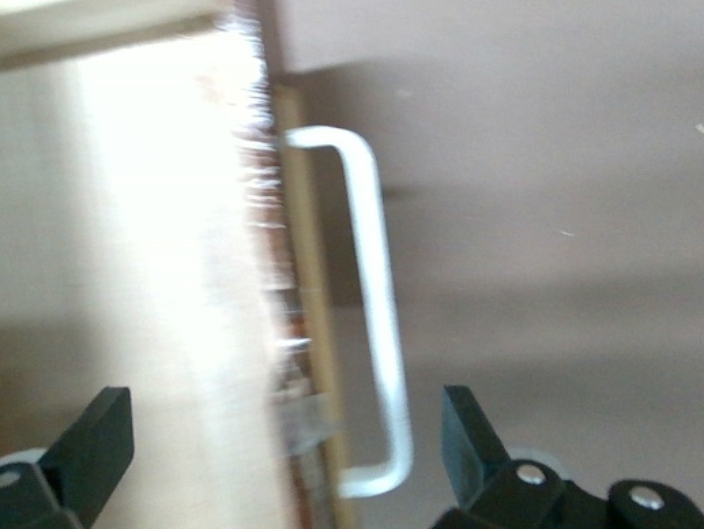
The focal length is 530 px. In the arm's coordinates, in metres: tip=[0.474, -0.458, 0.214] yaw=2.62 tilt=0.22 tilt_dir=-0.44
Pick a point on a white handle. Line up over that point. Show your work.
White handle: pixel (395, 466)
Going straight down, the gripper lands at: (317, 349)
Offset right in the image ≈ 0.030 m
Offset up in the image ≈ -0.062 m
Image right, in the arm's axes = (cos(yaw), sin(yaw)) = (cos(2.62), sin(2.62)) = (-0.867, 0.498)
Image up, in the arm's axes = (-sin(yaw), cos(yaw)) = (-0.498, -0.867)
Move = offset right · image right + offset up · image up = 0.030 · (-0.867, 0.498) + (-0.062) · (-0.498, -0.867) = (0.005, 0.069) m
Target = tip + move = (0.474, -0.458) + (0.005, 0.069) = (0.479, -0.389) m
Length of the move = √(0.005² + 0.069²) = 0.069 m
Lined up to begin with (within 0.02 m)? 0.069 ≥ 0.02, so no
